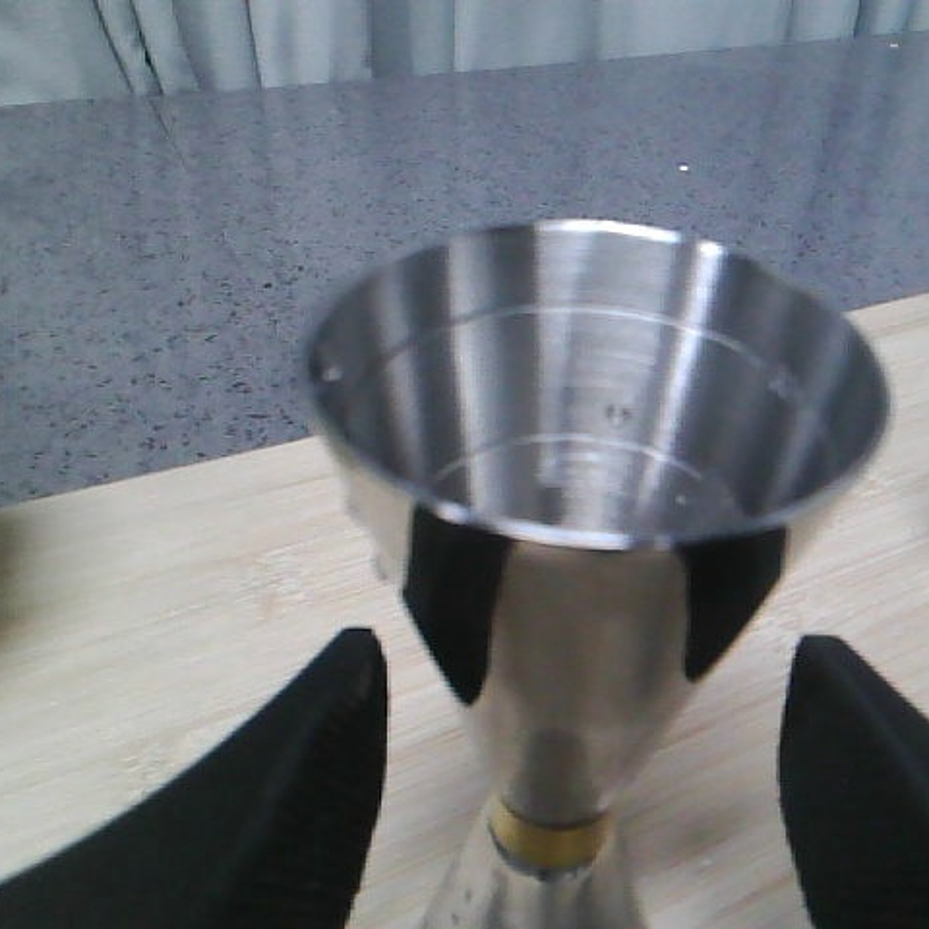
Find the depth of the jigger. In inches, please. Use a full sentence. The jigger has a depth from the camera of 3.9 inches.
how much do we translate the arm in the plane at right angles to the fingers to target the jigger
In inches, please. Use a full sentence. The gripper is lined up with the jigger once it moves 0.0 inches to the right and 1.4 inches up.
